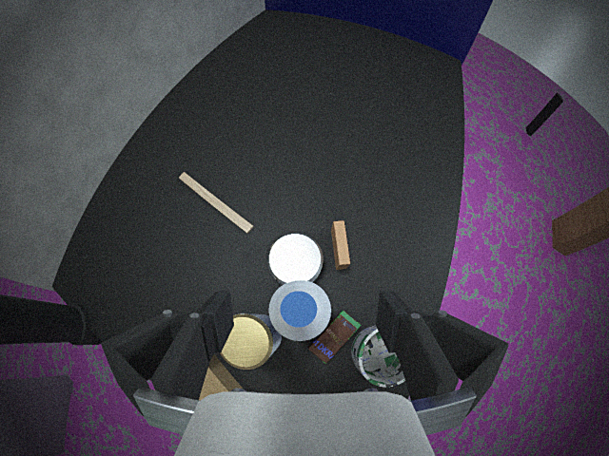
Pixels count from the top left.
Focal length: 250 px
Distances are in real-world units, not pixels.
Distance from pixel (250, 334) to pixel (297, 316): 3.8 inches
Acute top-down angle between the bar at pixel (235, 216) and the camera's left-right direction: 37 degrees
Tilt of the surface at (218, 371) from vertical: 1 degree
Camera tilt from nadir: 20 degrees
